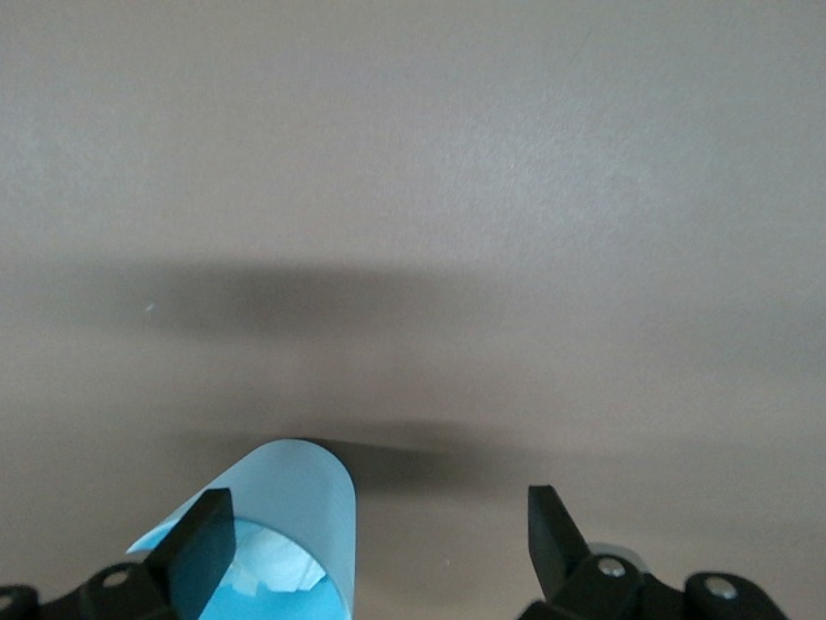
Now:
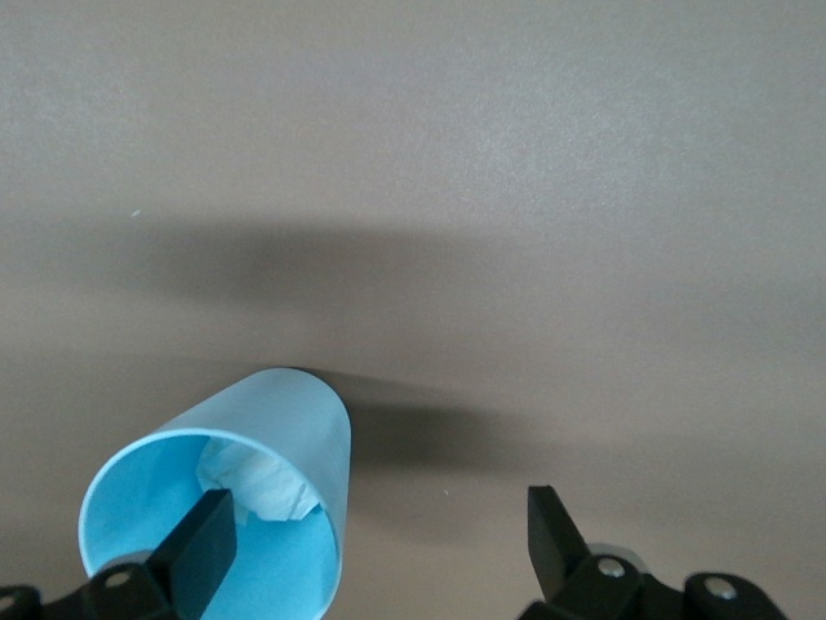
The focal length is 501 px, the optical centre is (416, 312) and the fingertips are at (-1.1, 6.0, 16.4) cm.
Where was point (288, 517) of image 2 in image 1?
[297, 587]
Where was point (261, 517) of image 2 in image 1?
[271, 588]
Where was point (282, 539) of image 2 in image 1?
[291, 608]
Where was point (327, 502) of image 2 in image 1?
[334, 572]
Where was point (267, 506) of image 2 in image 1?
[277, 578]
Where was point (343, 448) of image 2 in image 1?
[350, 512]
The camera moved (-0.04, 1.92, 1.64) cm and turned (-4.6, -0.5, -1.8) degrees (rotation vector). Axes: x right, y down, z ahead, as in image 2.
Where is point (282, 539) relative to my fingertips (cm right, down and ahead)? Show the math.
Match in image 1: (291, 608)
Lens distortion: too large to triangulate
Depth ≈ 19.0 cm
Right of the camera = (x - centre x) * depth / focal length = (282 - 416) * 19.0 / 501 = -5.1 cm
Down from the camera = (y - centre y) * depth / focal length = (539 - 312) * 19.0 / 501 = 8.6 cm
Offset = (right, down, depth) - fingertips = (-5.1, 8.6, 19.0) - (-1.1, 6.0, 16.4) = (-4.0, 2.6, 2.6) cm
Between the fingers? no
